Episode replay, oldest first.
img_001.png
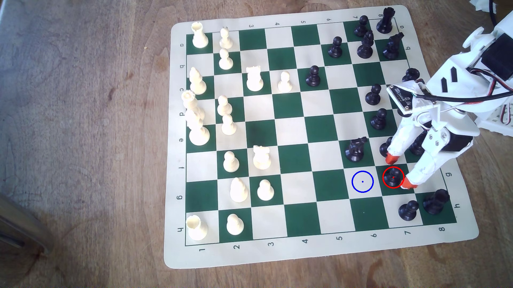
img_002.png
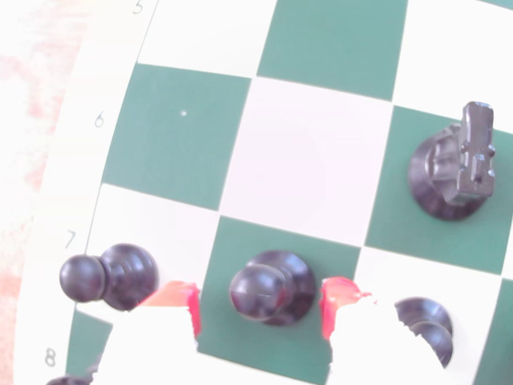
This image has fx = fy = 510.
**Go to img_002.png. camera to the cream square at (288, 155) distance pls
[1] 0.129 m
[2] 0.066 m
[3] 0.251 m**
[1] 0.129 m

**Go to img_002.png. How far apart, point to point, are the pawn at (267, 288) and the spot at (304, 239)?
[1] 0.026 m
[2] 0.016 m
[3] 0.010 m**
[1] 0.026 m

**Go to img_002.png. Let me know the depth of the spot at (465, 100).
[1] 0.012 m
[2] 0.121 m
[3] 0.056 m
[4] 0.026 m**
[2] 0.121 m

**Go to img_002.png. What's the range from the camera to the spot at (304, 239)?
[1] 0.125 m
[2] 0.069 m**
[1] 0.125 m

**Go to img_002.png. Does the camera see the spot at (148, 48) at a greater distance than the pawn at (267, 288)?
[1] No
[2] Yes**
[2] Yes

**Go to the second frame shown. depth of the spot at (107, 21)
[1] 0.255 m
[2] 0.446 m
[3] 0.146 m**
[3] 0.146 m

